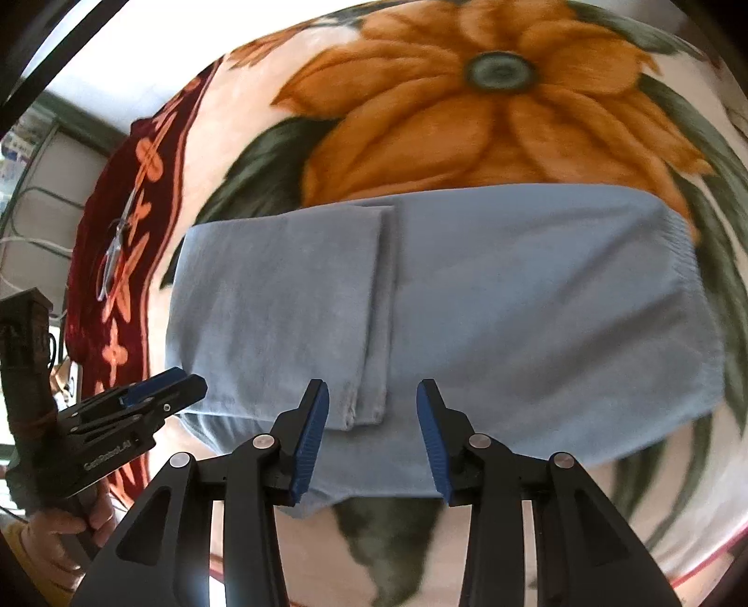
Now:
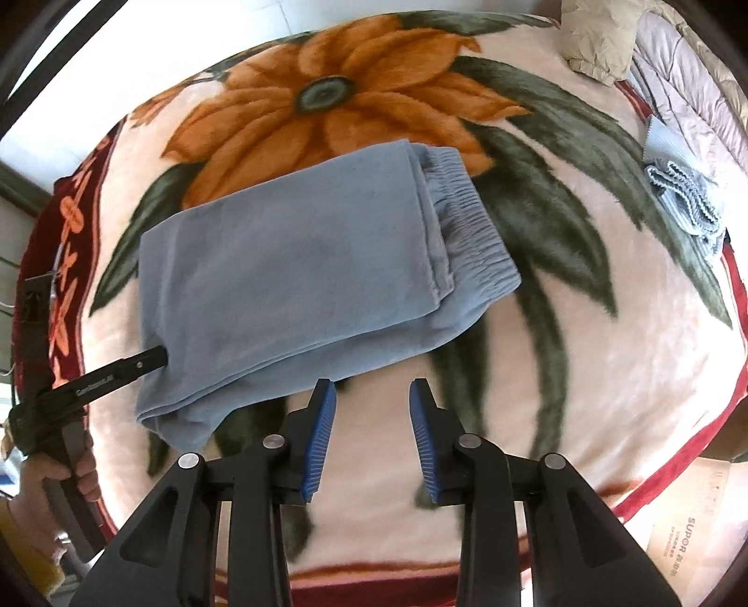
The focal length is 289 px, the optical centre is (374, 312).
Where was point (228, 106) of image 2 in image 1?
[367, 58]
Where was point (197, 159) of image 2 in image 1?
[326, 115]
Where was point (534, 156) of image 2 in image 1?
[725, 238]
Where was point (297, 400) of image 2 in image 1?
hidden
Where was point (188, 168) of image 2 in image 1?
[312, 125]
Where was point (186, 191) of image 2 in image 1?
[310, 154]
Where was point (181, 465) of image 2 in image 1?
on the gripper
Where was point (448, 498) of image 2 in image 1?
on the gripper
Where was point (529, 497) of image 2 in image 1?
on the gripper
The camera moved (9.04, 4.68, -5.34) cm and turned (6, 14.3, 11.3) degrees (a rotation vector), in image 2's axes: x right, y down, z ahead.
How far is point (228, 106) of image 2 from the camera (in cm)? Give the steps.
Same point in image 1: (367, 58)
Lens distortion: too large to triangulate
Estimated depth ≈ 30.1 cm
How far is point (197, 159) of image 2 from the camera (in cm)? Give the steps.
Same point in image 1: (326, 115)
Lens distortion: too large to triangulate
Estimated depth ≈ 29.9 cm
